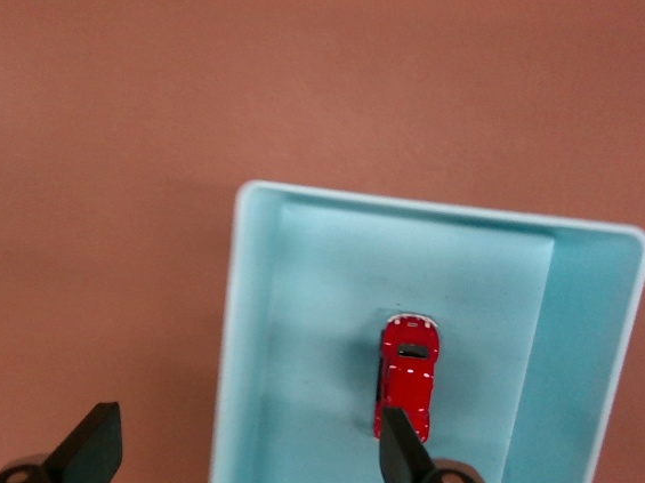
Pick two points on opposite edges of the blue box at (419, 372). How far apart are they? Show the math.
True size ≈ 24.7 cm
Endpoints: (221, 353), (613, 391)
Apparent size = √((613 − 221)² + (391 − 353)²) = 394 px
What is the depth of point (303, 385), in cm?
40.1
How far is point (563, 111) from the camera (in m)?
0.334
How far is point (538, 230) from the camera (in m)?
0.326
